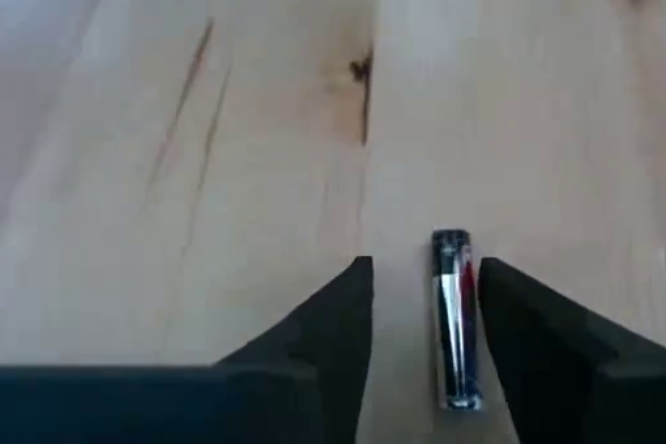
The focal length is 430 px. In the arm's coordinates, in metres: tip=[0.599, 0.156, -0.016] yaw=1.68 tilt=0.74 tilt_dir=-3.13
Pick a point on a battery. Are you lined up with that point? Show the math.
Battery: pixel (455, 316)
Where the gripper would land if lowered vertically: (433, 282)
Offset right in the picture ≈ 0.002 m
Offset up in the picture ≈ -0.010 m
Picture right, in the arm's axes = (cos(yaw), sin(yaw)) = (cos(1.68), sin(1.68)) = (-0.109, 0.994)
Picture up, in the arm's axes = (-sin(yaw), cos(yaw)) = (-0.994, -0.109)
Move = offset right · picture right + offset up · picture up = 0.002 · (-0.109, 0.994) + (-0.010) · (-0.994, -0.109) = (0.010, 0.003) m
Goal = tip + move = (0.599, 0.156) + (0.010, 0.003) = (0.609, 0.159) m
Distance to move = √(0.010² + 0.003²) = 0.010 m
Lined up (within 0.02 m)? 0.010 < 0.02, so yes
